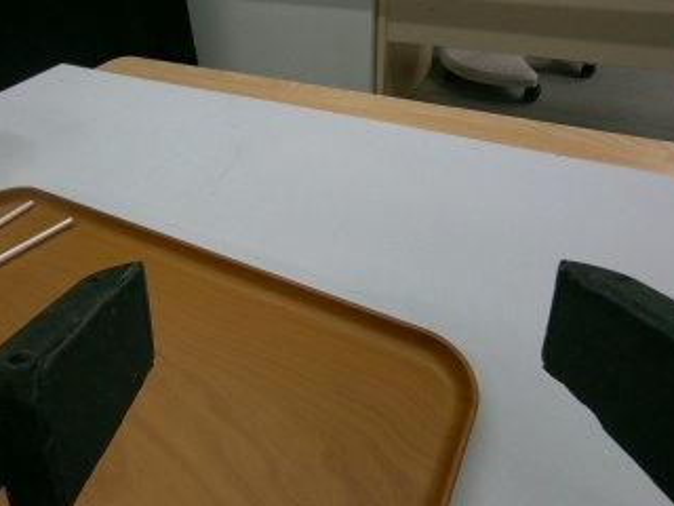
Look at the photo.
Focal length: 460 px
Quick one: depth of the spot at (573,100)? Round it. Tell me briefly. 1.65 metres, roughly.
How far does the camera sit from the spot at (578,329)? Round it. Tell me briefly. 0.09 metres from the camera.
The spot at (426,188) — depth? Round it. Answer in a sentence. The spot at (426,188) sits about 0.35 metres away.
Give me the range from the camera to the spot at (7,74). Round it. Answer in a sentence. Its depth is about 1.14 metres.
